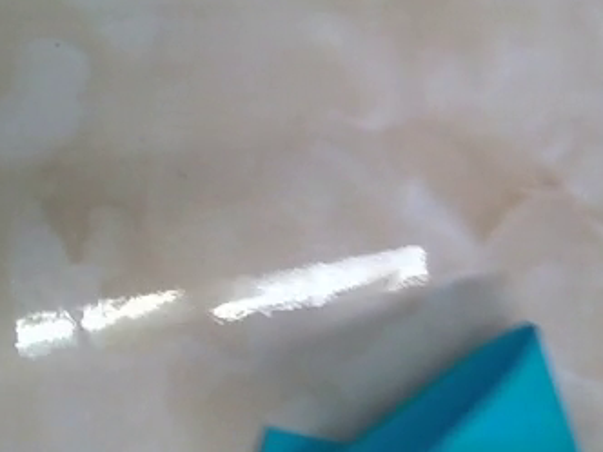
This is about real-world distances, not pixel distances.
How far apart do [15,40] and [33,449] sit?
0.242 feet

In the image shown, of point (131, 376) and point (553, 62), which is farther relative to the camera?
point (553, 62)

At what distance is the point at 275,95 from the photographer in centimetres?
15.3

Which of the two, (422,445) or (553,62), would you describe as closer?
(422,445)

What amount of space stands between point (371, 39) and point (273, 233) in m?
0.05

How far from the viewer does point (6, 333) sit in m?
0.13

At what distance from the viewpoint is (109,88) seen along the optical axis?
0.457 feet

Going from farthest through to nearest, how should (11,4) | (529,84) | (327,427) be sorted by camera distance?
(529,84)
(327,427)
(11,4)

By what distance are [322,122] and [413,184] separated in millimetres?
27

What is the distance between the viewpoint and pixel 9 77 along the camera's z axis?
5.20 inches

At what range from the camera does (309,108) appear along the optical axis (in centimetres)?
15.6

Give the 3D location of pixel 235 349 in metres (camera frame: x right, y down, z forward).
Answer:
(-0.013, 0.025, 0.148)

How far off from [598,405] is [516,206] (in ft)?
0.20

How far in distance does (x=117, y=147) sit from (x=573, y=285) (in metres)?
0.12

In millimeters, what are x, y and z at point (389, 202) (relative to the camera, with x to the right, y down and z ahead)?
(20, -5, 164)

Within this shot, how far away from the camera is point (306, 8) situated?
0.512ft

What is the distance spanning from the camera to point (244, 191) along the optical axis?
15.0 centimetres

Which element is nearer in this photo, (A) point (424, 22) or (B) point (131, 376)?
(B) point (131, 376)

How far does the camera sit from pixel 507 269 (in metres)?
0.18

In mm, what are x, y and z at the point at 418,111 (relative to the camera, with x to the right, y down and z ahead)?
(28, -27, 168)

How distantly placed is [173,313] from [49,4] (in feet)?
0.20

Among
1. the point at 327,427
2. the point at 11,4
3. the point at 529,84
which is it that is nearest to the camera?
the point at 11,4

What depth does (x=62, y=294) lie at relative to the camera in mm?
135
